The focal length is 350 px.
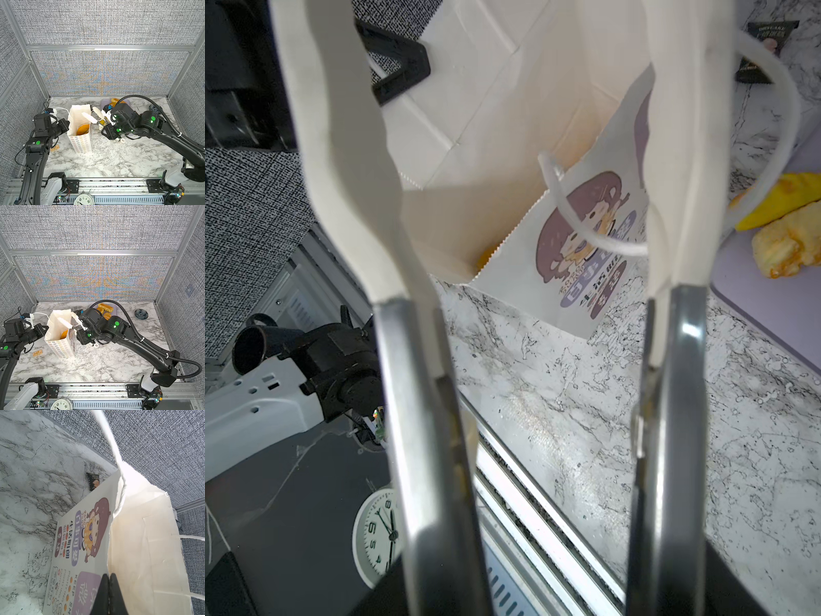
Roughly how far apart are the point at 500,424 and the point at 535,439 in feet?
0.162

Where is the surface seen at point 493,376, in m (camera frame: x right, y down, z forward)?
(-0.022, 0.082, 0.458)

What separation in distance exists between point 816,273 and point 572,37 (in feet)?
1.058

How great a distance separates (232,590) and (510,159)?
2.275 feet

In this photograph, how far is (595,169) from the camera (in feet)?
0.560

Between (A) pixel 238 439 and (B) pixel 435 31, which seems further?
(A) pixel 238 439

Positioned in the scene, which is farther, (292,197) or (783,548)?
(292,197)

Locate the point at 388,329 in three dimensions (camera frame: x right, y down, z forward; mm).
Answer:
(-21, 3, 63)

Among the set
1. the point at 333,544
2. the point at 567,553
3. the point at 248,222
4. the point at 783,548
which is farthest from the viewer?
the point at 248,222

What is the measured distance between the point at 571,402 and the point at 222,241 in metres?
0.558

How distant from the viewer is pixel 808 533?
0.296 m

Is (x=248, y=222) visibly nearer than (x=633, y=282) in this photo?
No

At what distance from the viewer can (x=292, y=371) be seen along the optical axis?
0.365 metres

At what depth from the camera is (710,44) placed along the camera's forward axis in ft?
0.190

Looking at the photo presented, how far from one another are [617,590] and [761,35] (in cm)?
60.5

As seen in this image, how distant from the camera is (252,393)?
0.344 m

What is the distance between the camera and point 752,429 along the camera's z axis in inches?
12.87

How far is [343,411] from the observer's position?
40.2 centimetres

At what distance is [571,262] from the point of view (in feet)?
0.736

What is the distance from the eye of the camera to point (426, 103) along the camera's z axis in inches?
8.44

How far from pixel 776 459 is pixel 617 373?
0.574ft

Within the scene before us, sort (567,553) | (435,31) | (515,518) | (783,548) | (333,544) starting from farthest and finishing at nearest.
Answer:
(333,544) > (515,518) > (567,553) > (783,548) > (435,31)

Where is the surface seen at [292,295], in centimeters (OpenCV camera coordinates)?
(-35.9, -2.2, 63.1)
